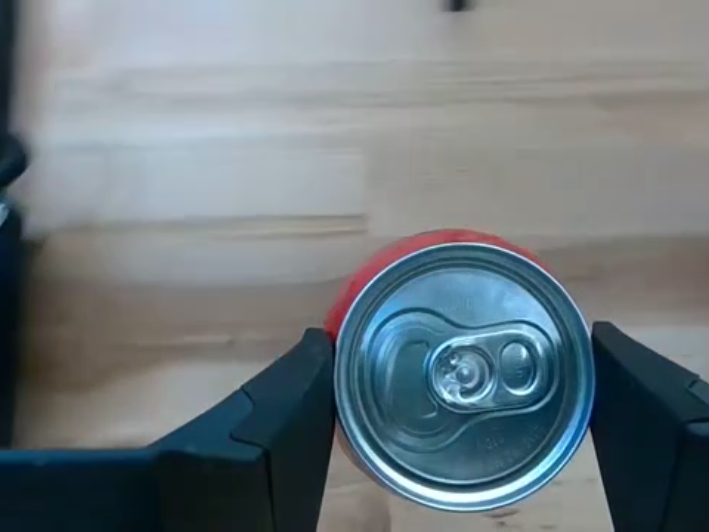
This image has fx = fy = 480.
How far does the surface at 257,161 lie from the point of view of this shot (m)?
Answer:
Approximately 0.232 meters
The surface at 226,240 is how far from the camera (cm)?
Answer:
Approximately 22.9 centimeters
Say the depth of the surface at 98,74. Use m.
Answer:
Approximately 0.243 meters
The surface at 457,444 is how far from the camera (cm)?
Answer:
Approximately 9.3 centimeters
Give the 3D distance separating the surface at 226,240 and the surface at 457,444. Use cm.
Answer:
Approximately 16.4 centimeters
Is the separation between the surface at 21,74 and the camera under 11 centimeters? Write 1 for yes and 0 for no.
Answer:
0
